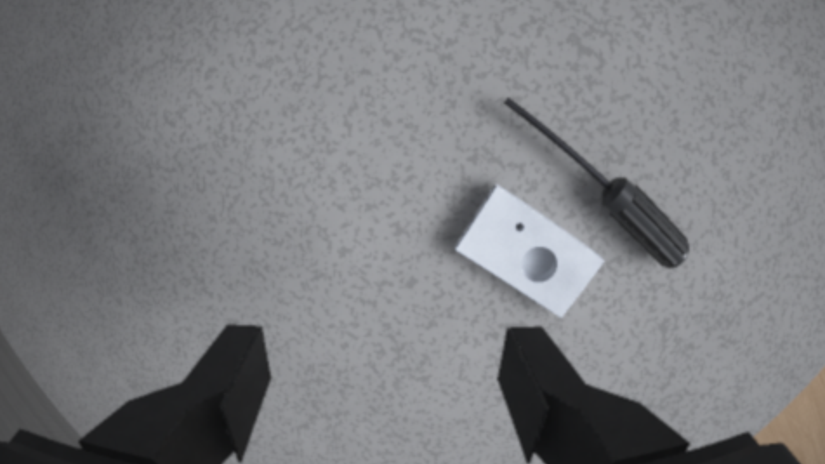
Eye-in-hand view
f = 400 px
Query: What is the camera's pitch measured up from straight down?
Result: 17 degrees.
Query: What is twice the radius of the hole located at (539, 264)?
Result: 2 cm.
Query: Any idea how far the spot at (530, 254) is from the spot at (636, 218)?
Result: 6 cm.
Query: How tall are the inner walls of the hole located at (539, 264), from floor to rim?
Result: 1 cm.
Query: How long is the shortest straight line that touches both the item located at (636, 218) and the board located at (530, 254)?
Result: 2 cm.
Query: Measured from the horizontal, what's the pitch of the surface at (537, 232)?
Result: 0 degrees.
